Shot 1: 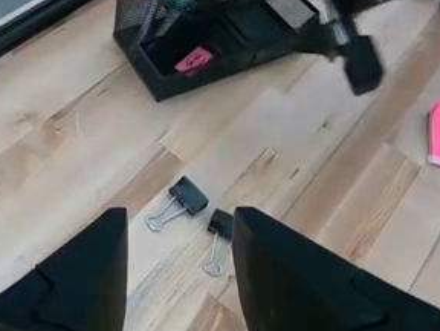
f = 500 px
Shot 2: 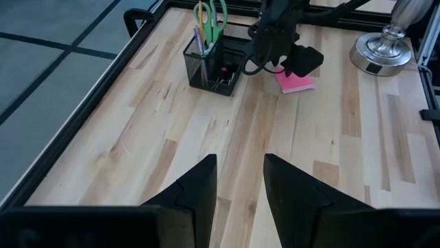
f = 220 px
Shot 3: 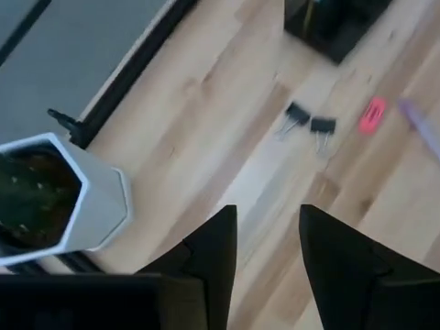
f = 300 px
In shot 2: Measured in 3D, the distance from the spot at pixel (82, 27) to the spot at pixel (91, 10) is 31.3 centimeters.
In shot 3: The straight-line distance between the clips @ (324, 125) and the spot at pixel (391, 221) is 15.7 centimeters.
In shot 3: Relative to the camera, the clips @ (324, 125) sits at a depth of 41.1 centimeters.
